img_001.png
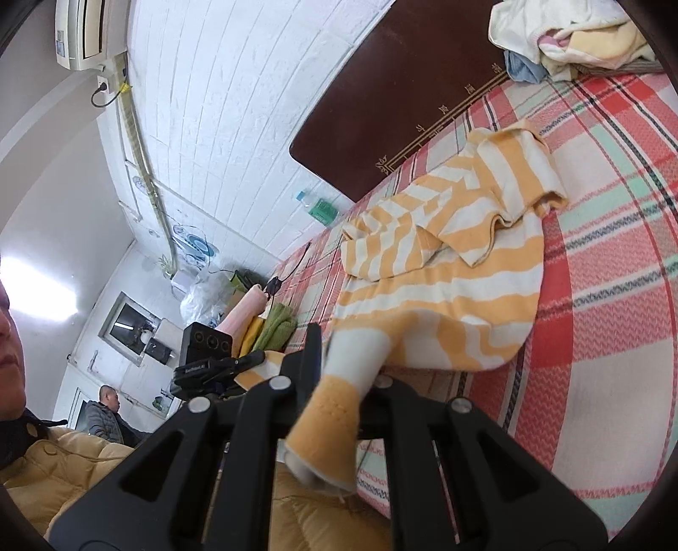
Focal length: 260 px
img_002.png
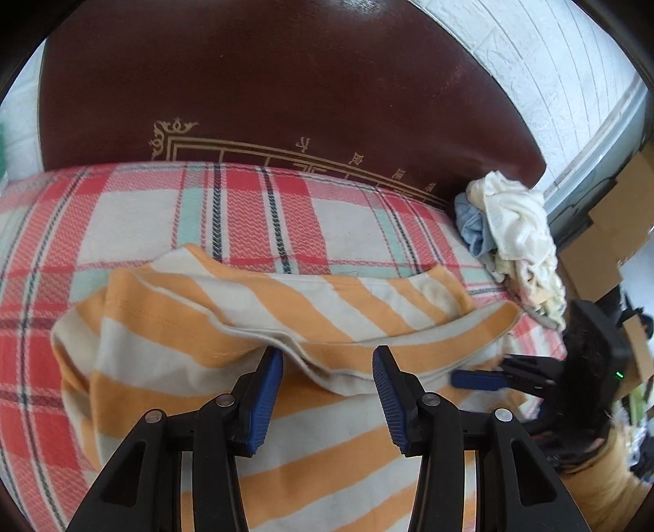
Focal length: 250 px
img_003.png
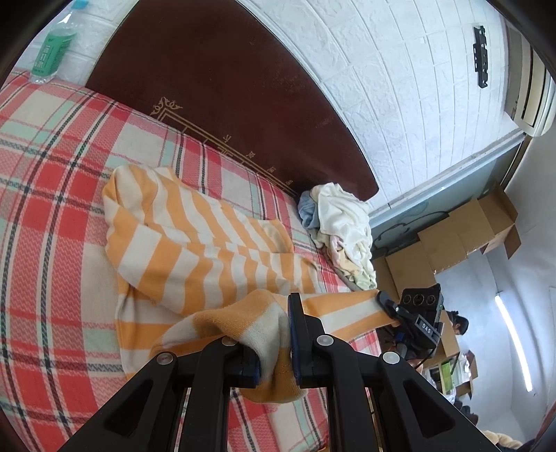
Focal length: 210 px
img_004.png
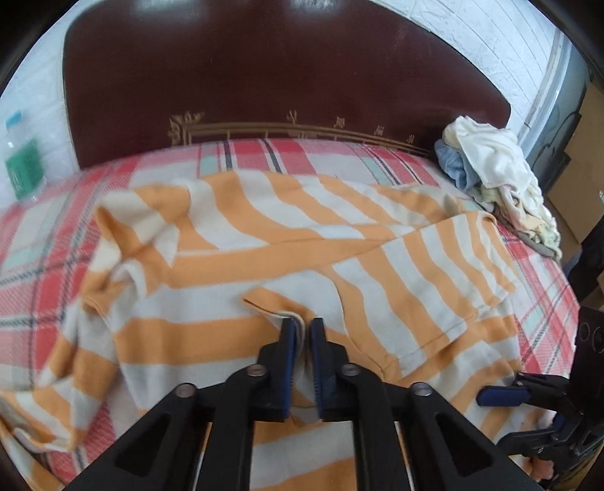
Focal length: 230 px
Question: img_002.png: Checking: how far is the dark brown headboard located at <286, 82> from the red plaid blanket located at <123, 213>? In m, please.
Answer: roughly 0.183 meters

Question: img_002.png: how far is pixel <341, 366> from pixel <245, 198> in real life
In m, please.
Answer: I get 0.159 meters.

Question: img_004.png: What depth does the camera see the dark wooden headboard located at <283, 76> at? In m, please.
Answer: Around 0.216 meters.

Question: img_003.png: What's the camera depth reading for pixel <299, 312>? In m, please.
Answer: Estimated at 0.103 meters.

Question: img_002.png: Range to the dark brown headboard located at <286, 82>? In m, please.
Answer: Depth: 0.175 meters.

